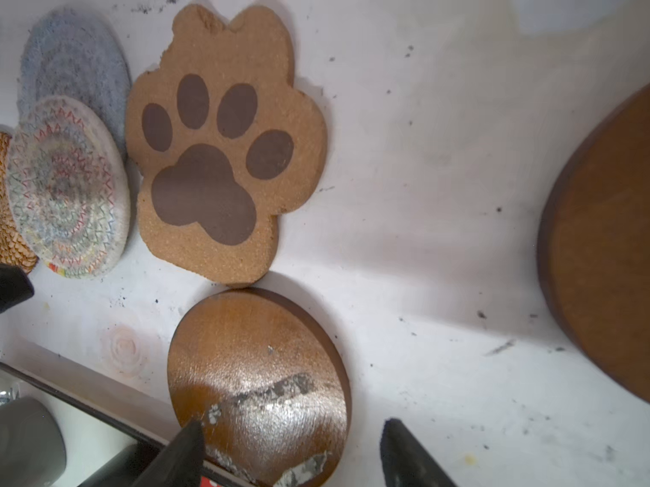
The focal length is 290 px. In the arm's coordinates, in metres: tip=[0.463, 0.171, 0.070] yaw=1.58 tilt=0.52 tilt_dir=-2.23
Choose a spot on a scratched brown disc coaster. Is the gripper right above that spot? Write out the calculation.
Scratched brown disc coaster: at (256, 375)
Where the gripper would land: (328, 372)
Offset right in the picture: about -0.039 m
Offset up in the picture: about -0.009 m
Picture right, in the arm's axes = (cos(yaw), sin(yaw)) = (cos(1.58), sin(1.58)) = (-0.009, 1.000)
Picture up, in the arm's axes = (-sin(yaw), cos(yaw)) = (-1.000, -0.009)
Move = offset right * picture right + offset up * picture up = -0.039 * (-0.009, 1.000) + (-0.009) * (-1.000, -0.009) = (0.009, -0.039) m
Goal = tip + move = (0.463, 0.171) + (0.009, -0.039) = (0.472, 0.132) m
Length of the move = sqrt(0.009^2 + (-0.039)^2) = 0.040 m
Lined up (within 0.02 m)? 0.040 >= 0.02, so no
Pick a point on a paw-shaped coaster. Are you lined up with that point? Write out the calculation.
Paw-shaped coaster: at (228, 134)
Where the gripper would land: (328, 372)
Offset right in the picture: about -0.052 m
Offset up in the picture: about 0.104 m
Picture right, in the arm's axes = (cos(yaw), sin(yaw)) = (cos(1.58), sin(1.58)) = (-0.009, 1.000)
Picture up, in the arm's axes = (-sin(yaw), cos(yaw)) = (-1.000, -0.009)
Move = offset right * picture right + offset up * picture up = -0.052 * (-0.009, 1.000) + 0.104 * (-1.000, -0.009) = (-0.104, -0.053) m
Goal = tip + move = (0.463, 0.171) + (-0.104, -0.053) = (0.359, 0.118) m
Length of the move = sqrt((-0.104)^2 + (-0.053)^2) = 0.117 m
Lined up (within 0.02 m)? 0.117 >= 0.02, so no
